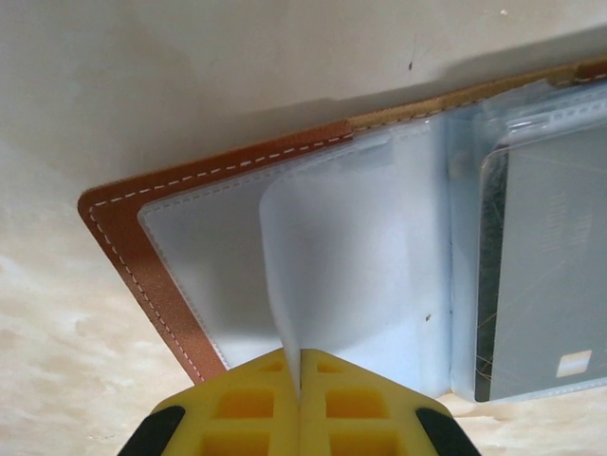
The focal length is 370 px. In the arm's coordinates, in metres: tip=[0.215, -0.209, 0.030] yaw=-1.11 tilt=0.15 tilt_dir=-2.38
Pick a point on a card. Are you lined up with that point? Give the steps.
Card: at (550, 275)
Going straight down, the gripper lands at: (298, 329)
Error right in the image ≈ 0.059 m
Error up in the image ≈ 0.023 m
Image right, in the arm's axes = (cos(yaw), sin(yaw)) = (cos(-1.11), sin(-1.11)) = (0.445, -0.896)
Image up, in the arm's axes = (-sin(yaw), cos(yaw)) = (0.896, 0.445)
Move = error right × image right + error up × image up = 0.059 × (0.445, -0.896) + 0.023 × (0.896, 0.445) = (0.047, -0.043) m
Target = tip + move = (0.215, -0.209) + (0.047, -0.043) = (0.262, -0.252) m
Length of the move = √(0.047² + (-0.043)²) = 0.064 m
Lined up (within 0.02 m)? 0.064 ≥ 0.02, so no
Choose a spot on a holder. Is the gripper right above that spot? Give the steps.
Holder: at (124, 238)
Going straight down, the gripper lands at: (298, 329)
Error right in the image ≈ -0.041 m
Error up in the image ≈ 0.030 m
Image right, in the arm's axes = (cos(yaw), sin(yaw)) = (cos(-1.11), sin(-1.11)) = (0.445, -0.896)
Image up, in the arm's axes = (-sin(yaw), cos(yaw)) = (0.896, 0.445)
Move = error right × image right + error up × image up = -0.041 × (0.445, -0.896) + 0.030 × (0.896, 0.445) = (0.009, 0.050) m
Target = tip + move = (0.215, -0.209) + (0.009, 0.050) = (0.224, -0.159) m
Length of the move = √(0.009² + 0.050²) = 0.051 m
Lined up (within 0.02 m)? 0.051 ≥ 0.02, so no
